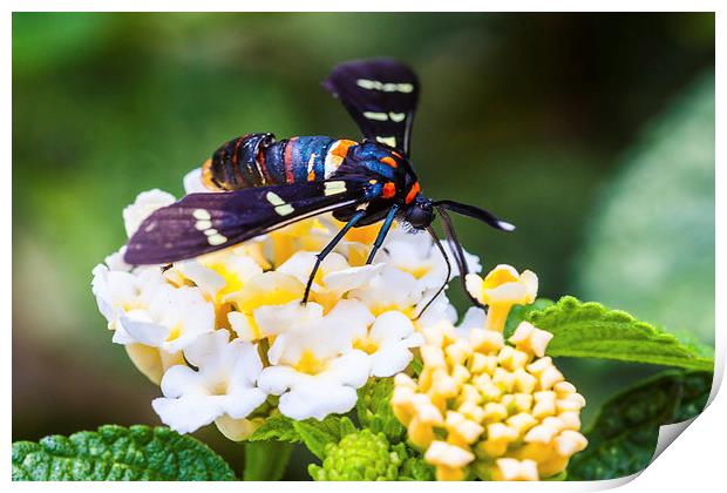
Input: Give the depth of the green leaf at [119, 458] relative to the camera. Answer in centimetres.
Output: Seen from the camera, the green leaf at [119, 458] lies at a depth of 12.7cm.
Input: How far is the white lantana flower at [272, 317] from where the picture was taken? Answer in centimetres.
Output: Seen from the camera, the white lantana flower at [272, 317] lies at a depth of 11.3cm.
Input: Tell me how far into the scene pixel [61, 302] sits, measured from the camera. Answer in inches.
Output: Measured from the camera, pixel [61, 302] is 7.0in away.
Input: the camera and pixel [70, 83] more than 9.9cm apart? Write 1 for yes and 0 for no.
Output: 1
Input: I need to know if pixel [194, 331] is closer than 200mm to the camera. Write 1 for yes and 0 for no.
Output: 1
